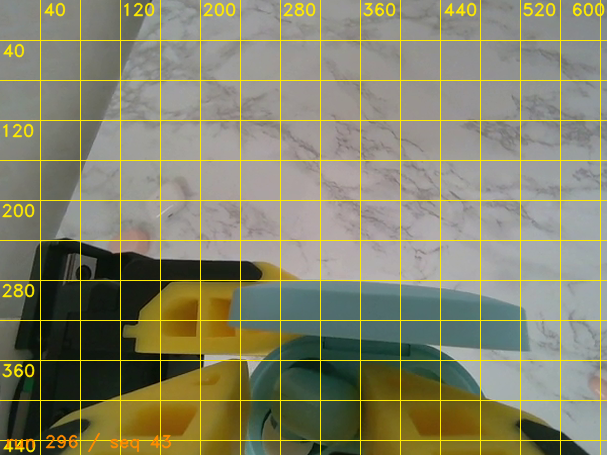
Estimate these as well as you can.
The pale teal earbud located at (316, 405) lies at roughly 8.5cm from the camera.
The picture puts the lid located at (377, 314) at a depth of 6.4cm.
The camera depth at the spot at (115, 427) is 6.2cm.
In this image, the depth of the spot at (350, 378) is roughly 9.5cm.
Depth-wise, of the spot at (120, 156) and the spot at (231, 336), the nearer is the spot at (231, 336).
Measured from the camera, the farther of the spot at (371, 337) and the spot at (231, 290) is the spot at (231, 290).
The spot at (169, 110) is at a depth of 59.8cm.
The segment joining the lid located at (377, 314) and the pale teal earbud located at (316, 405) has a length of 3.3cm.
